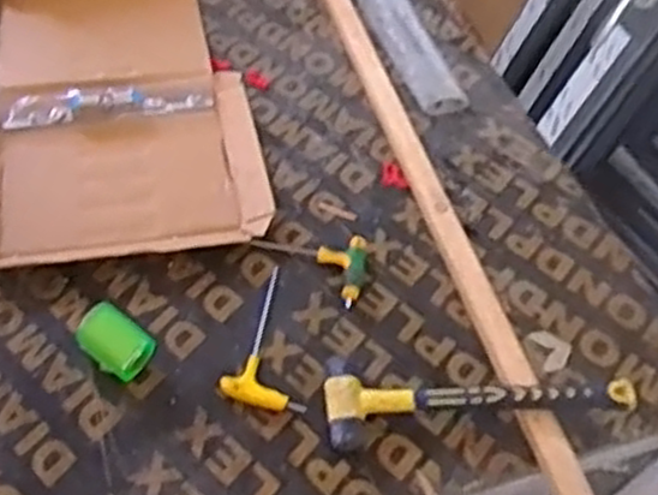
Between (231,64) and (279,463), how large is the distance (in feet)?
1.57

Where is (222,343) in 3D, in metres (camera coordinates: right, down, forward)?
(-0.101, 0.089, 0.814)

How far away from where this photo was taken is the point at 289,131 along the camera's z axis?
3.166 ft

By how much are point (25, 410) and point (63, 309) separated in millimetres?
105

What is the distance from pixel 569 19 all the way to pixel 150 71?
45.86 inches

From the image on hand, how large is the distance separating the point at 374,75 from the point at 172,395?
461 millimetres

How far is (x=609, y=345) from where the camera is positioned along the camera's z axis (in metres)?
0.87

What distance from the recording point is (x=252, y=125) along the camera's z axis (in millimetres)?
953

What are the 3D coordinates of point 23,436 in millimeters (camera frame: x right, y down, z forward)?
(-268, 166, 741)

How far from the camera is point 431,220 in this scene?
90.5 centimetres

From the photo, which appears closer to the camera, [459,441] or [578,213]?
[459,441]

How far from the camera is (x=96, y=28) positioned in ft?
3.31

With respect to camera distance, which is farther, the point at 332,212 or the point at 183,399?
the point at 332,212

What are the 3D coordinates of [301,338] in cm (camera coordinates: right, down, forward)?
(-2.8, 8.4, 82.9)

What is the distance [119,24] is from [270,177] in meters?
0.30

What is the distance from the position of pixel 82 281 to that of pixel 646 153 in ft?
5.44

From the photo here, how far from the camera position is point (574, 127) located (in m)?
1.70

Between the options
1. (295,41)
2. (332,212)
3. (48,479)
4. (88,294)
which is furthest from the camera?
(295,41)

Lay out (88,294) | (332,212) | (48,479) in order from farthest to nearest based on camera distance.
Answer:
(332,212)
(88,294)
(48,479)

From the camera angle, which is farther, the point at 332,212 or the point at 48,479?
the point at 332,212

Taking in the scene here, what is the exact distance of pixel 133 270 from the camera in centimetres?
83.8

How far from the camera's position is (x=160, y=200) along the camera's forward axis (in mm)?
880

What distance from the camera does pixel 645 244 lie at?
2051 millimetres
